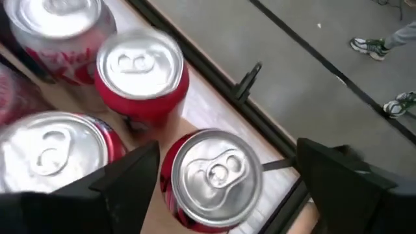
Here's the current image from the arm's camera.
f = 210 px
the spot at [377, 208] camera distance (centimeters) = 6.3
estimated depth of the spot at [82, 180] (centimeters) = 6.4
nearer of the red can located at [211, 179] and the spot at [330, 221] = spot at [330, 221]
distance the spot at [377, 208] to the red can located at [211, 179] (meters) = 0.071
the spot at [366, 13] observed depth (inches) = 76.7
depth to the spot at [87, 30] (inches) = 5.5
